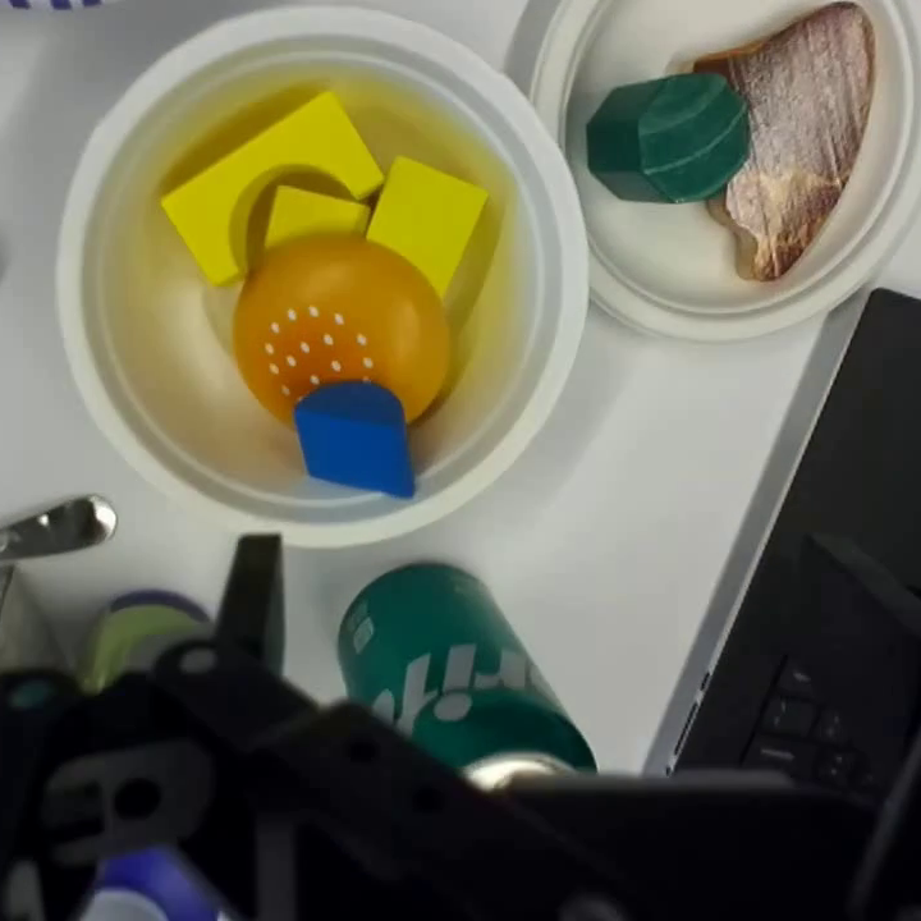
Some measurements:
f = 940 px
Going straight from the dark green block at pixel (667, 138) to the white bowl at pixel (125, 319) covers 0.176 m.
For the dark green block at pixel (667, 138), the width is 0.051 m.
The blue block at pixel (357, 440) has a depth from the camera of 0.282 m.
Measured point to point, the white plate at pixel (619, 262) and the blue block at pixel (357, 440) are 0.128 m apart.
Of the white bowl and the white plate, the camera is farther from the white plate.
